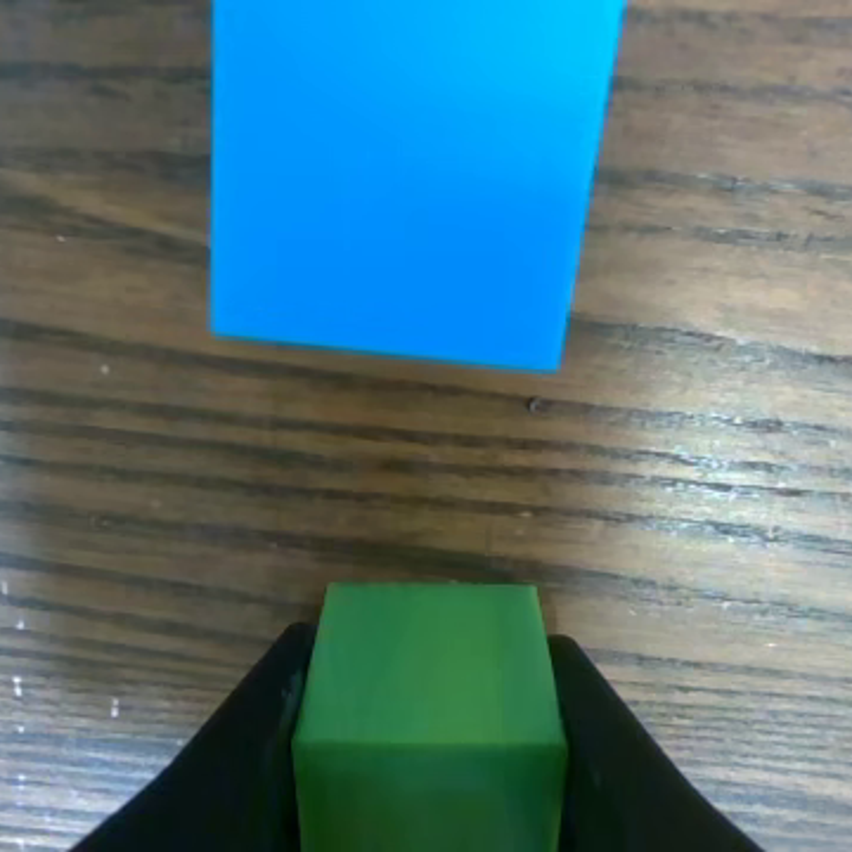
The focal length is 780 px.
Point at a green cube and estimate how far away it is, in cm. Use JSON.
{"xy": [431, 737], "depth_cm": 7.4}
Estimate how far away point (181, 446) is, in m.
0.088
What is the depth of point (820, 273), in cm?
8.0
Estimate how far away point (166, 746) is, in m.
0.105
